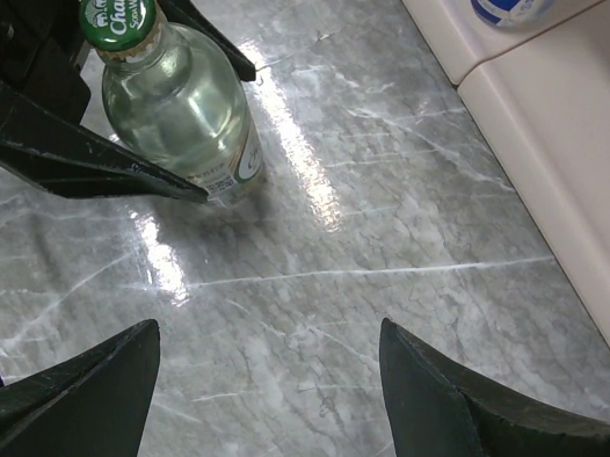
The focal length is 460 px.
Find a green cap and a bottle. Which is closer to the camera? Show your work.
Green cap: pixel (115, 26), depth ≈ 15.0 cm
Bottle: pixel (176, 109), depth ≈ 18.7 cm
Depths: 15.0 < 18.7
Closer to the camera: green cap
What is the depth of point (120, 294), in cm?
31.6
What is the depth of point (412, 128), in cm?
30.9
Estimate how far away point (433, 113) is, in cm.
30.9
